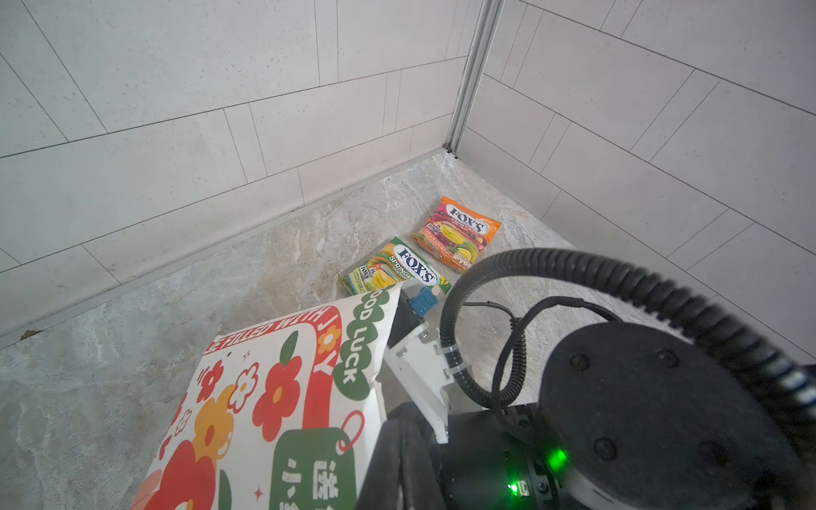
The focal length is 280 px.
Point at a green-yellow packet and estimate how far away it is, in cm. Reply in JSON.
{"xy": [397, 268], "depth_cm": 49.2}
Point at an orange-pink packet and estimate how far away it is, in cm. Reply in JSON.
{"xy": [459, 231], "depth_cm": 55.4}
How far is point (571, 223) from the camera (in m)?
0.678
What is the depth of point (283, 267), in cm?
49.6
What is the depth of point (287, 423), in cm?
17.5
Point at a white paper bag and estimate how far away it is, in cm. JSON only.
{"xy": [273, 397], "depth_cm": 19.3}
